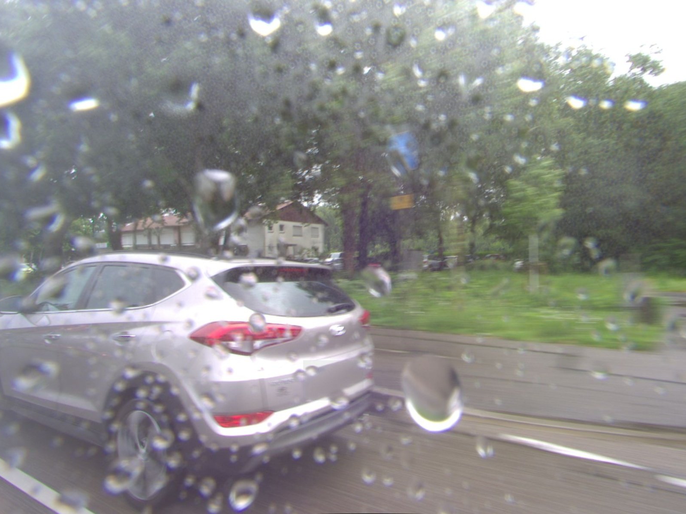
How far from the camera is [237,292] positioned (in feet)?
8.56

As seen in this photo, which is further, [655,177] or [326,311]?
[655,177]

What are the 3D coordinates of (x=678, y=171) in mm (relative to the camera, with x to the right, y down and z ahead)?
(16498, -4046, 19819)

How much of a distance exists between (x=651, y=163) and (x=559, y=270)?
7321mm

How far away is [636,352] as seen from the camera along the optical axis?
21.1 ft

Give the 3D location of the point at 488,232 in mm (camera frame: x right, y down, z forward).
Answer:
(21163, -3407, 59832)

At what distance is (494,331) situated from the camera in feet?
26.9

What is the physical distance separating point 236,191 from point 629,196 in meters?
23.0

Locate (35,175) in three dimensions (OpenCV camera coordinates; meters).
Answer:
(-12.97, -3.32, 18.70)

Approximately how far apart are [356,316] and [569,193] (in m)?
26.0

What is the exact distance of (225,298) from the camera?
2575 mm

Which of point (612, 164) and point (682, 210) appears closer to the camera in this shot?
point (682, 210)

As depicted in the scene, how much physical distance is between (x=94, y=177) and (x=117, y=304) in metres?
18.2

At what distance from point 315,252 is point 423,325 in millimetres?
52910

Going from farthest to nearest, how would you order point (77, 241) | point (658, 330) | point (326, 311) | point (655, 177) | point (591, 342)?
point (77, 241)
point (655, 177)
point (658, 330)
point (591, 342)
point (326, 311)

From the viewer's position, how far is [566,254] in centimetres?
2356

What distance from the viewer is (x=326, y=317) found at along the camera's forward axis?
2869mm

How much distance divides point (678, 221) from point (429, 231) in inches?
532

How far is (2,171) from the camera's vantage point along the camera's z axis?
704 inches

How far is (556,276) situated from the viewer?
2334 centimetres

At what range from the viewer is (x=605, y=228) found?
2305 cm

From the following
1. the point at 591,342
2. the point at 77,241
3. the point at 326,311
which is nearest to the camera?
the point at 326,311

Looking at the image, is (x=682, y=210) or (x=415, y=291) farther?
(x=682, y=210)
